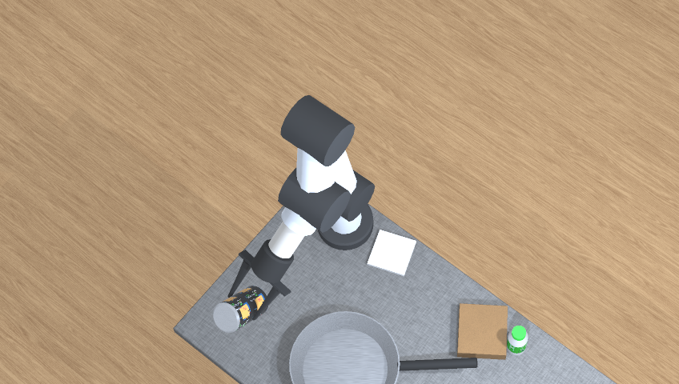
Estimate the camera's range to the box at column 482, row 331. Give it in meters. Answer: 3.22
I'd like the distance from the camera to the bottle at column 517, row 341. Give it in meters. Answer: 3.15
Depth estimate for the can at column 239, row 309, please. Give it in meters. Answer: 3.03
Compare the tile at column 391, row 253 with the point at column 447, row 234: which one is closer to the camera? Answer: tile at column 391, row 253
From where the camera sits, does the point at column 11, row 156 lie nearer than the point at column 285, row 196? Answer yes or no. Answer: no
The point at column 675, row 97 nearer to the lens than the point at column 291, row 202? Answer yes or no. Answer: no
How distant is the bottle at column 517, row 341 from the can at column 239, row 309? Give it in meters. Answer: 0.61
